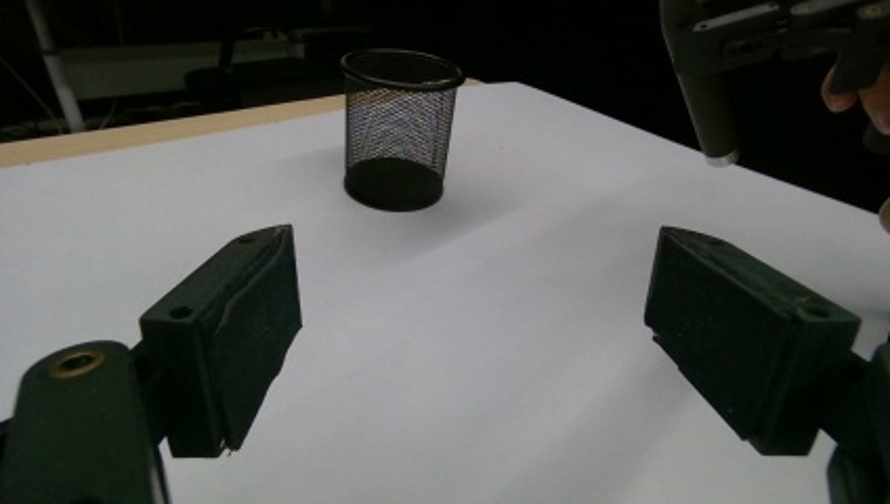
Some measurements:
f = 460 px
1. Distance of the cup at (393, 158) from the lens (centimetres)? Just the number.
33.0
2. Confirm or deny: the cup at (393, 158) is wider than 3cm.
yes
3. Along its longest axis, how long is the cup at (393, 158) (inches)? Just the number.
5.0
